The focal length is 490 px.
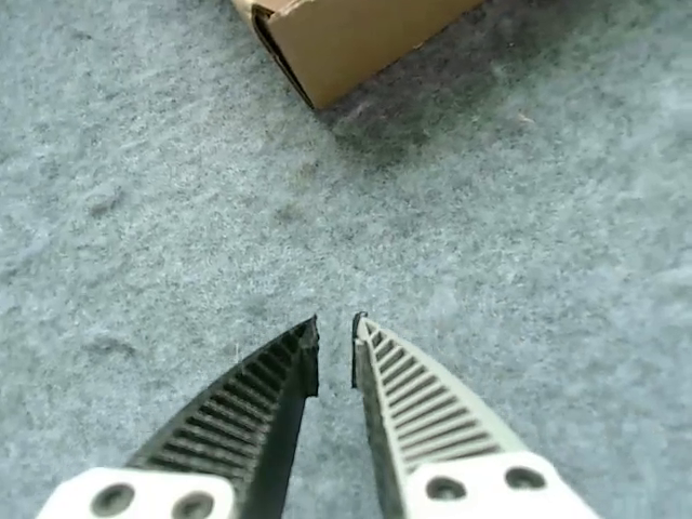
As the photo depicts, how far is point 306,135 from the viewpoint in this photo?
0.519 feet

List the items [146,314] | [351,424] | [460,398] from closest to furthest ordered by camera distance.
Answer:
[460,398], [351,424], [146,314]

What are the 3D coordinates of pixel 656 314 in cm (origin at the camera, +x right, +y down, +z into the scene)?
(8.0, 1.4, 12.6)

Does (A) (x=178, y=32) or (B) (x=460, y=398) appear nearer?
(B) (x=460, y=398)

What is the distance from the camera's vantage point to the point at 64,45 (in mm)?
189

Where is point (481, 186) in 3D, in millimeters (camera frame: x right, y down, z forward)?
(40, -21, 143)

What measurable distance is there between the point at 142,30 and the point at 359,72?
9.0cm

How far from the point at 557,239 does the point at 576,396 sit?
0.042m

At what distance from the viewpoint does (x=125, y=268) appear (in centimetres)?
16.4

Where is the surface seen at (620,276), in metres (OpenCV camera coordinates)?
(0.073, 0.004, 0.130)

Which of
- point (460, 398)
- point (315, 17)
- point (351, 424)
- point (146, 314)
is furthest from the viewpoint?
point (146, 314)

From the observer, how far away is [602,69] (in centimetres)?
14.1

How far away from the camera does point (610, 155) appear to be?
0.136m

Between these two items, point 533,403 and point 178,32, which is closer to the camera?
point 533,403

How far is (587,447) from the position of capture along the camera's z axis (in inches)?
4.91

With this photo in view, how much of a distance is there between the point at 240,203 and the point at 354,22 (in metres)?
0.065

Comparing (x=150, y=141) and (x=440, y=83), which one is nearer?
(x=440, y=83)

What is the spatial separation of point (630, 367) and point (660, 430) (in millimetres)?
16

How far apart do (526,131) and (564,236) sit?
0.033m

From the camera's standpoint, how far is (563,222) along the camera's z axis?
0.136 metres

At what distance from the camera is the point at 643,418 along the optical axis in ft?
0.403

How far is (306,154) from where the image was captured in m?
0.157

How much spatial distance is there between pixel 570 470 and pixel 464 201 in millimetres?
76
